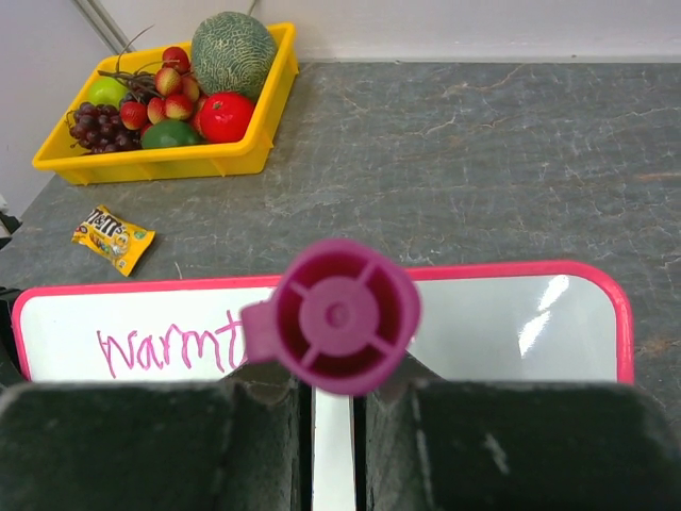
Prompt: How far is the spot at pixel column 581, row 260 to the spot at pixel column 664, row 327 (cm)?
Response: 7.9

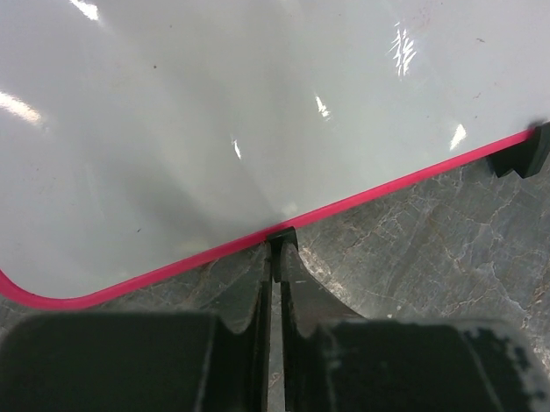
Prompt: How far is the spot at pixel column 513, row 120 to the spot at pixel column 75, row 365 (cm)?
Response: 20.2

